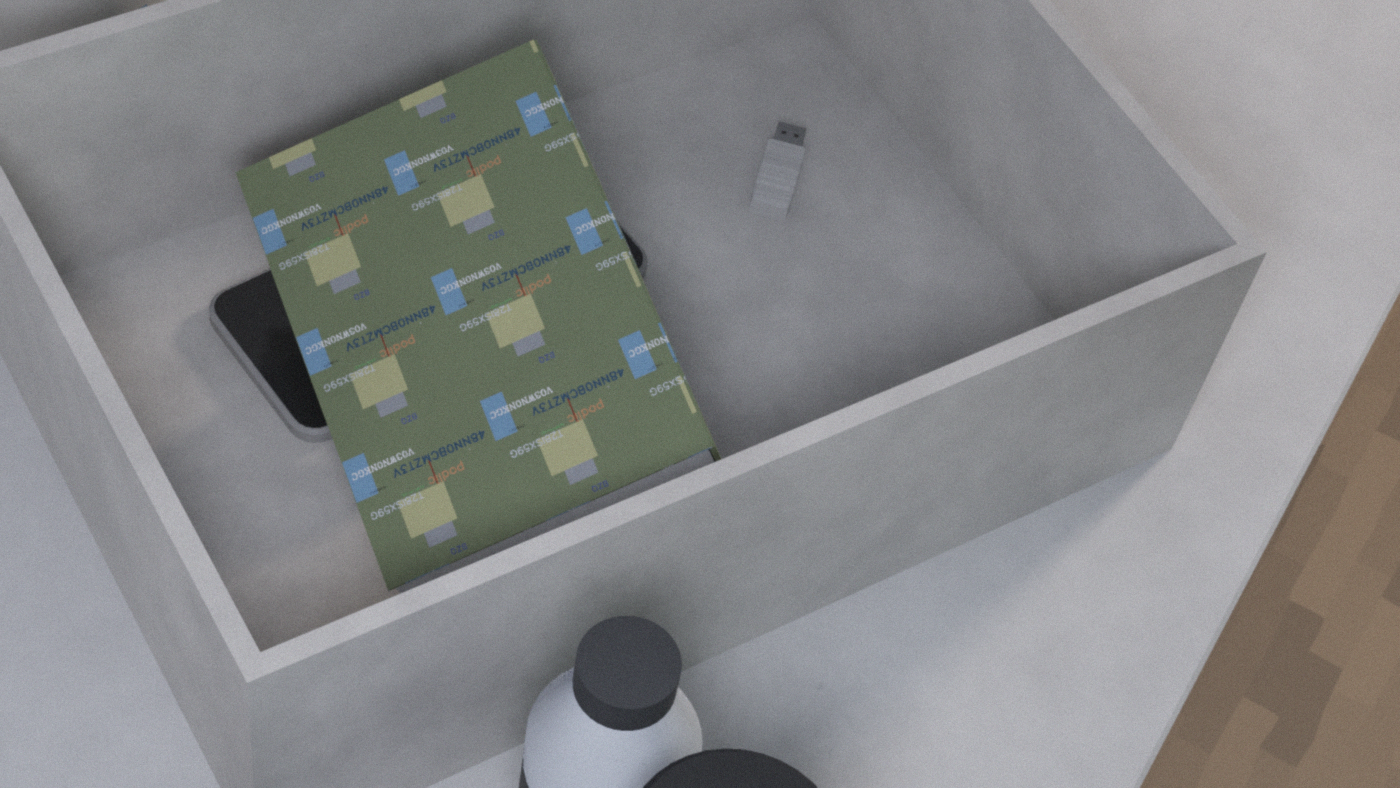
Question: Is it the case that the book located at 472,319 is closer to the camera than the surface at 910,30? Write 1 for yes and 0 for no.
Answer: 1

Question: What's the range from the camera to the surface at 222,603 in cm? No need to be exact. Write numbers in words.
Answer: seventy-one centimetres

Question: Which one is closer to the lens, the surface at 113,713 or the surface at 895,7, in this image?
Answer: the surface at 113,713

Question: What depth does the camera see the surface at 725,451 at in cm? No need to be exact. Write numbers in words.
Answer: ninety centimetres

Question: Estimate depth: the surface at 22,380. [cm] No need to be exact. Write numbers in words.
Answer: eighty-seven centimetres

